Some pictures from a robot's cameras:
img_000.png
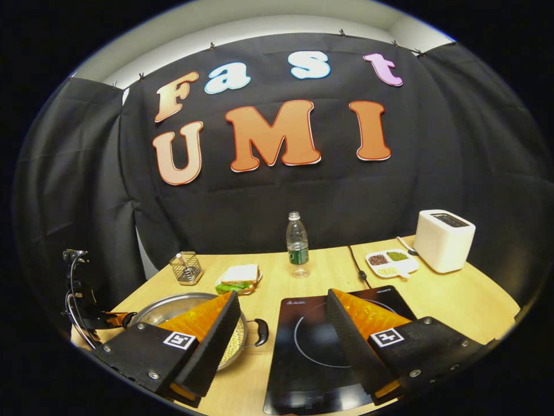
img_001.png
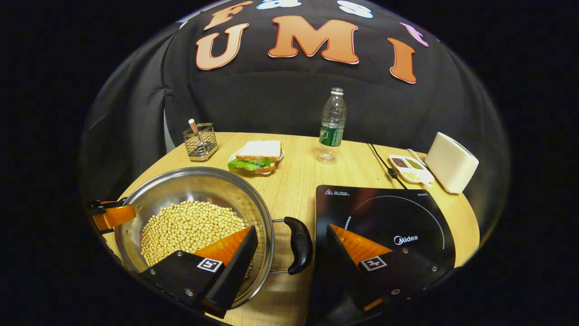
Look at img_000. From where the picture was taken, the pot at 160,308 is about 0.324 meters away.
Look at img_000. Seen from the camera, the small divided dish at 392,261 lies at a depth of 0.488 meters.
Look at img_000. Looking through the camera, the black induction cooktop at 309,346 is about 0.232 meters away.
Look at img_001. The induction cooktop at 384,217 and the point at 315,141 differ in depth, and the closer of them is the induction cooktop at 384,217.
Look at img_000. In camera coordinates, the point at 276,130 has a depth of 0.691 meters.
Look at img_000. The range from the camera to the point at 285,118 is 0.675 meters.
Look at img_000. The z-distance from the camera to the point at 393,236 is 0.720 meters.
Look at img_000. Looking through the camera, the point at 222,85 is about 0.657 meters away.
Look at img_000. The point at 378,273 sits 0.456 meters from the camera.
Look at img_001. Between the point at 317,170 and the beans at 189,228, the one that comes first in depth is the beans at 189,228.
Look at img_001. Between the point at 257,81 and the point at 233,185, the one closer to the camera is the point at 233,185.
